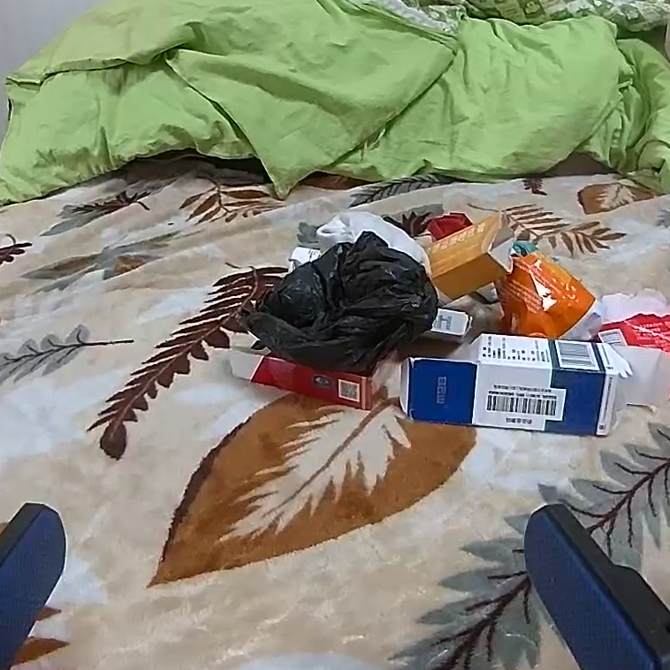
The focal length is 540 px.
Between the black trash bag and the leaf-patterned blanket seen at column 290, row 668, the greater distance from the camera belongs to the black trash bag.
In this image, the depth of the orange box seen at column 472, row 257 is roughly 11.9 inches.
The width across the black trash bag works out to 3.3 inches.
